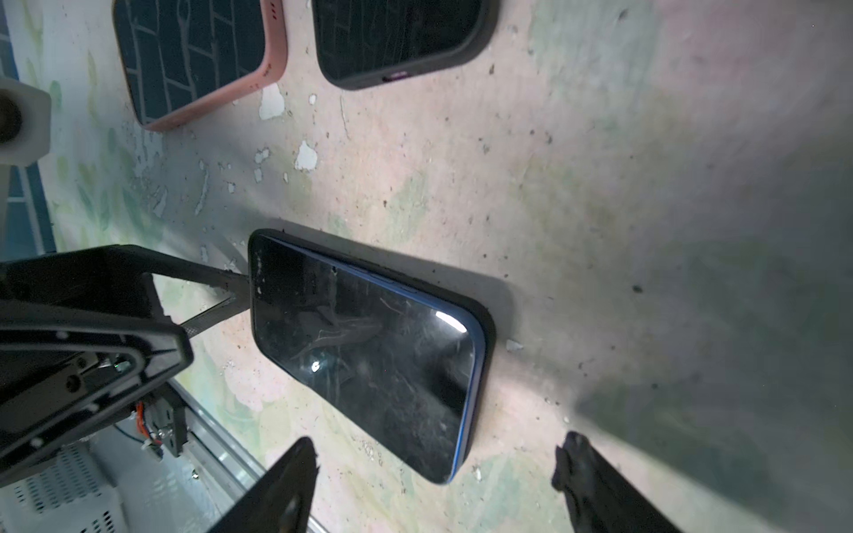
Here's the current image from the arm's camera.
In terms of horizontal position, is the gripper to the right of the pink phone at column 202, row 50? (Y/N)
=> Y
On which side of the blue phone at column 386, row 348 do the gripper's jaws appear in the photo, left or right?
=> Right
On which side of the gripper does the black soft-rimmed phone case at column 365, row 34 appear in the picture, right or left?
=> Left
